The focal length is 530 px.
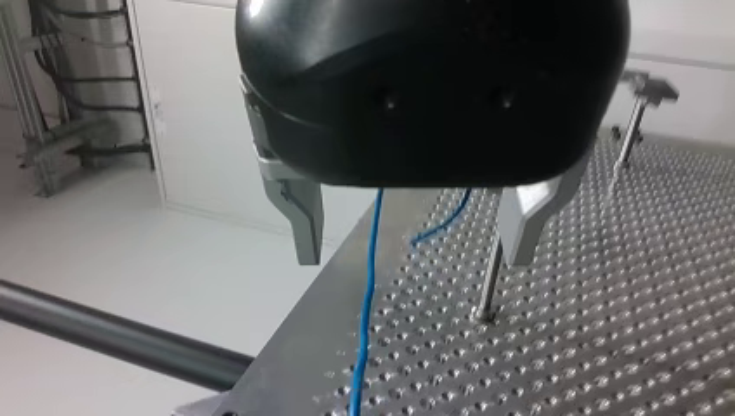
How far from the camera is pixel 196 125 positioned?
63.26 inches

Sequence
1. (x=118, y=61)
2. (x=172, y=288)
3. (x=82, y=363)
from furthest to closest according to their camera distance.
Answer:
(x=118, y=61), (x=172, y=288), (x=82, y=363)

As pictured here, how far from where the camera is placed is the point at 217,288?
1.48 meters

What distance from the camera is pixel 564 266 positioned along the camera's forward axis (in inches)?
17.97

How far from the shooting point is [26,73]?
1.67m

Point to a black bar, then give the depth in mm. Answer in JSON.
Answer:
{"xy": [111, 335], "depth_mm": 391}

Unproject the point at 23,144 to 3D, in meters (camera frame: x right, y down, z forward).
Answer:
(-1.173, -0.267, 1.769)

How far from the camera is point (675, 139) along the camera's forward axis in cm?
76.4

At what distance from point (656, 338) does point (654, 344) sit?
11mm

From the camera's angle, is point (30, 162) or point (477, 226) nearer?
point (477, 226)

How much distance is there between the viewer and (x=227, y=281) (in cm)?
150.9

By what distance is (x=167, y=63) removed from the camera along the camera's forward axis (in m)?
1.52

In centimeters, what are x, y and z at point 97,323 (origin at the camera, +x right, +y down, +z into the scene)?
(-20.6, 7.4, 39.5)

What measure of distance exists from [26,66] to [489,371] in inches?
74.39

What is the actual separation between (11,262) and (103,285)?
1.030ft

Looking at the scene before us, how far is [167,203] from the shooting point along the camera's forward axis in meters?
1.81

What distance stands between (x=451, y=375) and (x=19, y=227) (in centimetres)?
178.2

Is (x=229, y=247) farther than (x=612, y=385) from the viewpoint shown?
Yes
